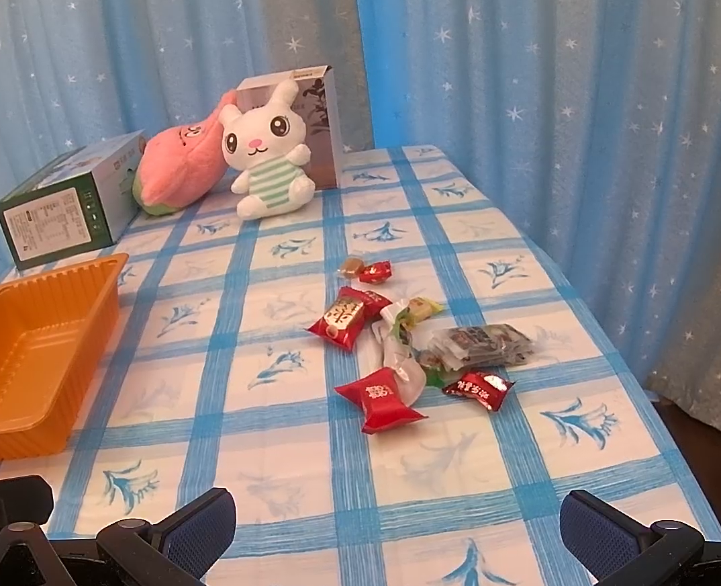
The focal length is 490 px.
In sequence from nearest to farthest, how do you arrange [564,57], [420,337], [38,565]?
1. [38,565]
2. [420,337]
3. [564,57]

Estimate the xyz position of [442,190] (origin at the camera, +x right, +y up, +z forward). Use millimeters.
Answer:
(116, 151, 720)

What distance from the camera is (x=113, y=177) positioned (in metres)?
0.741

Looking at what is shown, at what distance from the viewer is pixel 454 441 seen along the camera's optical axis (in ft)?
1.139

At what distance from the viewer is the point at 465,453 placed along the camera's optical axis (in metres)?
0.336

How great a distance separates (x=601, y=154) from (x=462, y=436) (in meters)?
0.752

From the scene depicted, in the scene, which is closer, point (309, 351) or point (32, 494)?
point (32, 494)

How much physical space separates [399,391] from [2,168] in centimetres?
134.3

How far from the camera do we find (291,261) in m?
0.594

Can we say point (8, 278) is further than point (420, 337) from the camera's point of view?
Yes

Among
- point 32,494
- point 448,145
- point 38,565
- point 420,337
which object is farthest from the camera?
point 448,145

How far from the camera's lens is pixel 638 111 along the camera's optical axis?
830 mm

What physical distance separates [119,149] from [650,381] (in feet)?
4.546

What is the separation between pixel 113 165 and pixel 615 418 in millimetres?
786

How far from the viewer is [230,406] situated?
40.7cm

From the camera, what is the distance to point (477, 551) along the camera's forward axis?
27.0cm

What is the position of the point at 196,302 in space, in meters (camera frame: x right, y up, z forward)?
(-0.185, -0.006, 0.549)

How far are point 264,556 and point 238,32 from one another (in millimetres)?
951

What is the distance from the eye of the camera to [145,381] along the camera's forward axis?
0.448 m

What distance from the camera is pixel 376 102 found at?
93.3cm

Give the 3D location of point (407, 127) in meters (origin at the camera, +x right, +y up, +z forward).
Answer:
(0.086, 0.327, 0.949)

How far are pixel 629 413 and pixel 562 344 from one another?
0.312 feet

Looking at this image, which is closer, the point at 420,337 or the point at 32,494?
the point at 32,494
